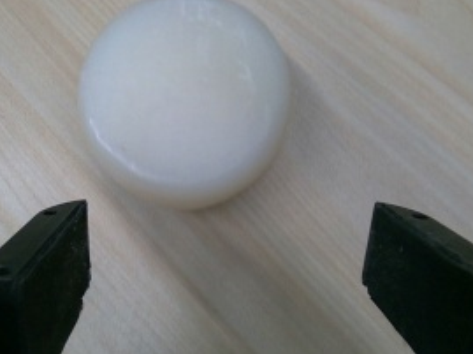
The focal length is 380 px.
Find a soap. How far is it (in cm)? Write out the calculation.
Position in the image: (185, 97)
Edges: (80, 101), (289, 101)
Size in the image = 289 − 80 = 209 px
True size ≈ 6.1 cm
Distance from the camera = focal length × true size ÷ size in the image = 380 × 6.1 ÷ 209 = 11.1 cm
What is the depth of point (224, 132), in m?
0.11
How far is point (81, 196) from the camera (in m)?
0.15
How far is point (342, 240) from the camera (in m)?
0.14
